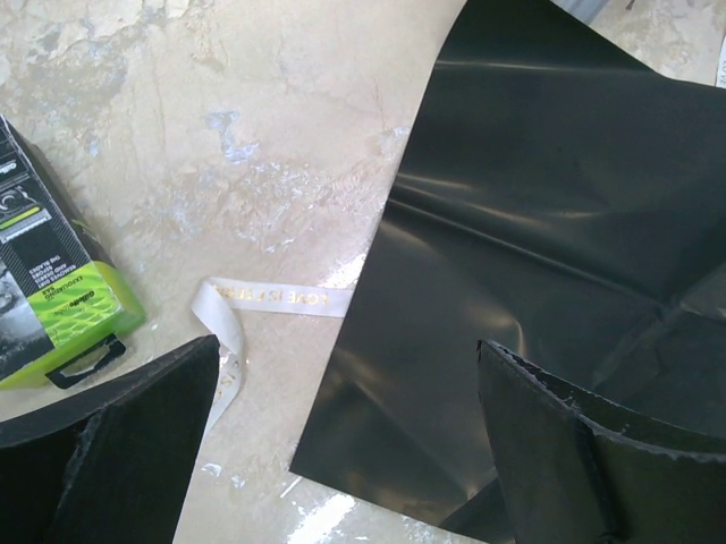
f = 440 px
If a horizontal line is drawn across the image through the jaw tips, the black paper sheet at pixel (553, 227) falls above it.
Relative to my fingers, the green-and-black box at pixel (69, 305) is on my left.
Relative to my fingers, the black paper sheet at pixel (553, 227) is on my right.
